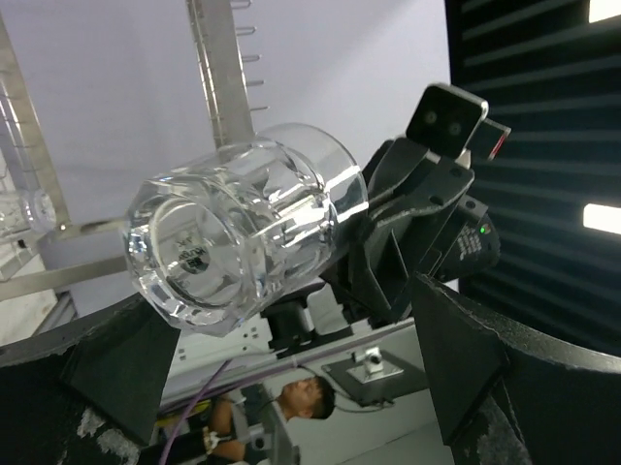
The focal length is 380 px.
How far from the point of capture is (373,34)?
82.5cm

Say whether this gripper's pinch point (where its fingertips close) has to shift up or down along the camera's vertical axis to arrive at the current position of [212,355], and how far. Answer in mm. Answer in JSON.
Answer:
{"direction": "down", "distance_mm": 144}

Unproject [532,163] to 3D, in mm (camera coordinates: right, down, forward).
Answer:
(1300, -436, 2261)

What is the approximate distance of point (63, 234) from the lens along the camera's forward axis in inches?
24.70

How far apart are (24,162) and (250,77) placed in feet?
1.40

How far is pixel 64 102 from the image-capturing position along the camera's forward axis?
2.236ft

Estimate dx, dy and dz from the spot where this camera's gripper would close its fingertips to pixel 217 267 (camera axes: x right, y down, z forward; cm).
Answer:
(-1.9, -1.5, -4.2)

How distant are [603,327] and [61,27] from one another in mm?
2672

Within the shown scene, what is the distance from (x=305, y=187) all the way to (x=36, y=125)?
0.68 meters

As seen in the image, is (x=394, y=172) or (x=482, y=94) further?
(x=482, y=94)

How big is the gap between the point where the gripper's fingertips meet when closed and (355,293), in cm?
4.3

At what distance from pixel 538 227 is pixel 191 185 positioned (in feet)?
8.68

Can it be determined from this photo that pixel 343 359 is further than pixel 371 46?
Yes

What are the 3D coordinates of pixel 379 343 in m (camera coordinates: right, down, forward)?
(0.180, 0.309, 1.078)

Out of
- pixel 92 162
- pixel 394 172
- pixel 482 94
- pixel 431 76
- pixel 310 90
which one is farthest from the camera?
pixel 482 94

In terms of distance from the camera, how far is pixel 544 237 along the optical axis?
2317 mm

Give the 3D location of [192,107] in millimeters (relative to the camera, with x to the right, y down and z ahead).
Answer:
(-249, -258, 755)

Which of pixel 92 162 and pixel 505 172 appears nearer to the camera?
pixel 92 162

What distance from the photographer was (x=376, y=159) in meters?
0.24

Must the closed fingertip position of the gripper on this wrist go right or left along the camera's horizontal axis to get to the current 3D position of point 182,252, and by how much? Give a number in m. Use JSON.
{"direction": "left", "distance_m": 0.030}

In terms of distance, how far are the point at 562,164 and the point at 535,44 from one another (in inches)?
26.72

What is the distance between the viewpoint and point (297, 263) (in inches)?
4.95

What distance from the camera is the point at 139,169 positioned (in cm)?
74.9

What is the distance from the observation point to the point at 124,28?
687 mm

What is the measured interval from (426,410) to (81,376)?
3735mm

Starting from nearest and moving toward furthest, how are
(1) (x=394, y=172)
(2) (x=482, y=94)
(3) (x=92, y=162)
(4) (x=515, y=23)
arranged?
(1) (x=394, y=172) < (3) (x=92, y=162) < (4) (x=515, y=23) < (2) (x=482, y=94)

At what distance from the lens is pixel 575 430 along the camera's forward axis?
0.06m
